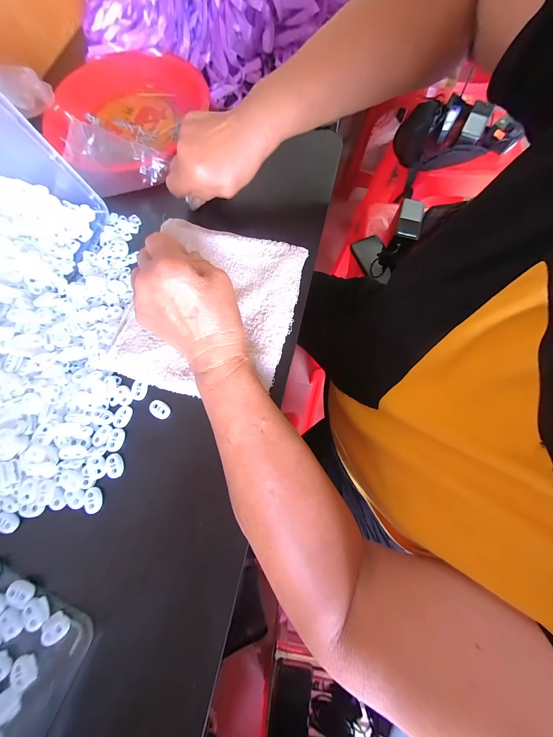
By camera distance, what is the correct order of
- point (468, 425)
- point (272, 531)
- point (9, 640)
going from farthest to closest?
point (9, 640), point (272, 531), point (468, 425)

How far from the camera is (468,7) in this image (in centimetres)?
20.7

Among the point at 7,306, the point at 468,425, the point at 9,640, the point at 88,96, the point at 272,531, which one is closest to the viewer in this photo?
the point at 468,425

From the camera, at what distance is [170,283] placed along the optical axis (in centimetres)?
17.5

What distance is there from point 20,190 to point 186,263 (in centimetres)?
29.3

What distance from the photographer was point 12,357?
24.9cm

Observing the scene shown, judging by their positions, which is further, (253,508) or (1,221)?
(1,221)

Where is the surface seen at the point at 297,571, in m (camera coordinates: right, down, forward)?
(0.015, 0.149, 0.185)

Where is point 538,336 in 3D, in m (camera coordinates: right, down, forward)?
(0.146, -0.018, 0.143)

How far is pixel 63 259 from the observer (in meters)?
0.29

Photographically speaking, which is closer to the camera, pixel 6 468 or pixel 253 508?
pixel 253 508

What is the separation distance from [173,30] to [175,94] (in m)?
0.09

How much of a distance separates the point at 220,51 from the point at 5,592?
0.71 metres

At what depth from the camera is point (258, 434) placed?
0.20 metres

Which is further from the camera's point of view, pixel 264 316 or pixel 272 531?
pixel 264 316

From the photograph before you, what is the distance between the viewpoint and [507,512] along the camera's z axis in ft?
0.46

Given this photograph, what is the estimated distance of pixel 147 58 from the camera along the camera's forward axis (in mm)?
374

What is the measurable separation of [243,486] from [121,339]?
0.20 metres

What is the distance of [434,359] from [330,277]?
40.6 cm

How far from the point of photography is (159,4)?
0.36 meters

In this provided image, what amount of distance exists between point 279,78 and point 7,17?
1.512 ft

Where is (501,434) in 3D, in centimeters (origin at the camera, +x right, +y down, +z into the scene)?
(13.1, 3.9, 14.9)

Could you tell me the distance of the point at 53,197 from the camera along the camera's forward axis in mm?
299
